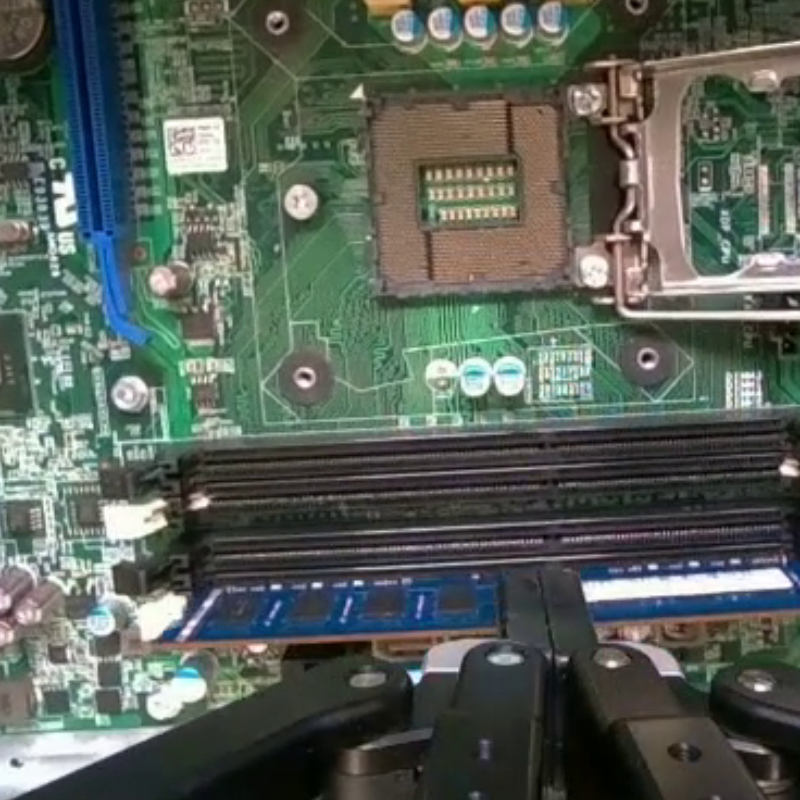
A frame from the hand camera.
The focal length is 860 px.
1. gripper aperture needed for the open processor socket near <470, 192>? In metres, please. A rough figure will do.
0.04
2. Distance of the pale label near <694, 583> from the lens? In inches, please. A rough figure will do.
7
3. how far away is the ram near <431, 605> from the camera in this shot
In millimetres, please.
175
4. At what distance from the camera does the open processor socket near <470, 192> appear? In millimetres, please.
181
